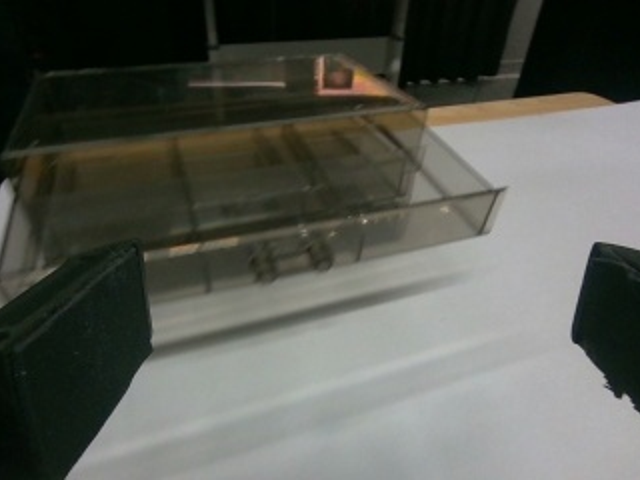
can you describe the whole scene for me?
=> a clear, smoky-tinted plastic drawer box sits on a white tabletop with its drawer slid partway out. dark gripper fingers come in from the left and right edges. the background is mostly dark, with what looks like black curtains behind the table.
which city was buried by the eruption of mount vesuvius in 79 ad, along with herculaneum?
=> pompeii was buried by the eruption.
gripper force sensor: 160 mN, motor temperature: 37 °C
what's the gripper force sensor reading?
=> 160 mN
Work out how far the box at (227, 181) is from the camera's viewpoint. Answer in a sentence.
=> It's about 253 mm away.
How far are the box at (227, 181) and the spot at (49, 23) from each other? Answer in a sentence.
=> They're about 1590 mm apart.
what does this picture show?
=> a see-through, smoky plastic box with a drawer pulled partly open sits on a white surface, with two dark gripper fingers at the sides of the view.
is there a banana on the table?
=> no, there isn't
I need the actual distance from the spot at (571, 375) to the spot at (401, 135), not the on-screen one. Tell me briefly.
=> Best guess: 173 mm.
